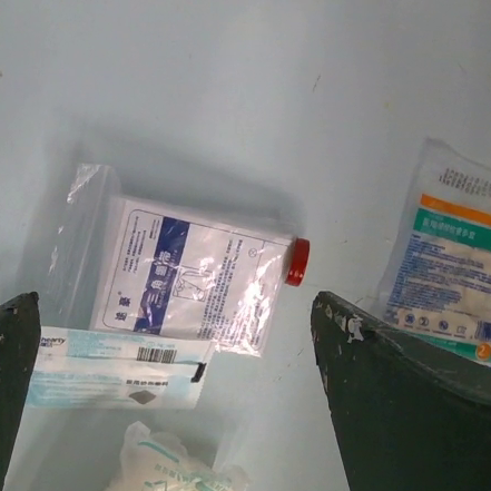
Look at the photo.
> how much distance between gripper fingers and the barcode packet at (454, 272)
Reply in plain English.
The gap is 0.224 meters.
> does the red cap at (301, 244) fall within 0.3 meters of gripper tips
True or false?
True.
